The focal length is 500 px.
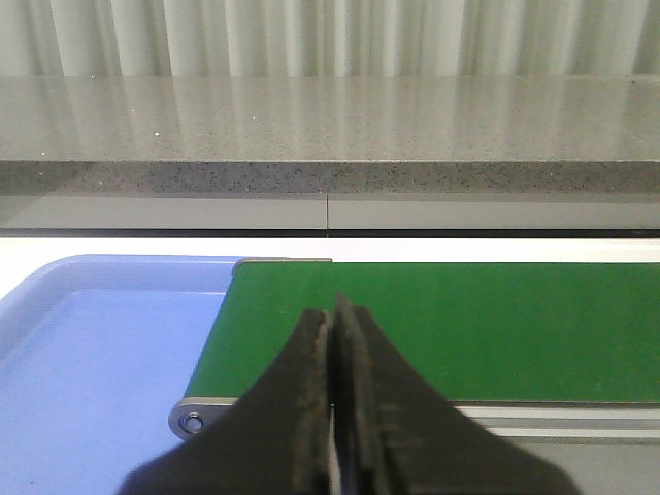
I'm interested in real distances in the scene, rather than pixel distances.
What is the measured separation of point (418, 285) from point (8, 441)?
0.291 m

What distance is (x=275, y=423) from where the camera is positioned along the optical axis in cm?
7.1

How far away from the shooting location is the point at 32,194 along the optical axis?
1.934 feet

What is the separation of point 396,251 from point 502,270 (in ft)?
0.616

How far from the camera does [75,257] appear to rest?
492mm

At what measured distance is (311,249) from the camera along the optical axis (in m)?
0.573

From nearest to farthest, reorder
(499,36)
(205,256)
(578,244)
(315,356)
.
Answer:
(315,356) < (205,256) < (578,244) < (499,36)

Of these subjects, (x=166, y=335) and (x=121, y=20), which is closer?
(x=166, y=335)

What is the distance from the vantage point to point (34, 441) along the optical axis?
0.327 meters

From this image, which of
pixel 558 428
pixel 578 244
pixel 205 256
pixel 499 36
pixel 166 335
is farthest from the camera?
pixel 499 36

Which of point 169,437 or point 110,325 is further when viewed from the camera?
point 110,325

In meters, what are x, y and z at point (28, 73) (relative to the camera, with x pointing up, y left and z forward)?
(0.327, 0.655, 1.103)

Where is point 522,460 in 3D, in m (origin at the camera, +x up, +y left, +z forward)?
(-0.029, -0.023, 0.062)

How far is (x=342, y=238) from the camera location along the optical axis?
1.944ft

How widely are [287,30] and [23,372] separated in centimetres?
81.6

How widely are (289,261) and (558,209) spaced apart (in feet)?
1.121

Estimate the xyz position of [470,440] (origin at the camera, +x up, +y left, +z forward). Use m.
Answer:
(-0.028, -0.018, 0.066)

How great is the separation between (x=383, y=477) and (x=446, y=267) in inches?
13.18

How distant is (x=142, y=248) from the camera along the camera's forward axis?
579 mm

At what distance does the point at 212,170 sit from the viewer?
0.567 metres

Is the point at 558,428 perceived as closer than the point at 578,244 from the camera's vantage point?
Yes

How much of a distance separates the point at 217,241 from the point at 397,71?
0.634 m

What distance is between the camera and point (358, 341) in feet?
0.324
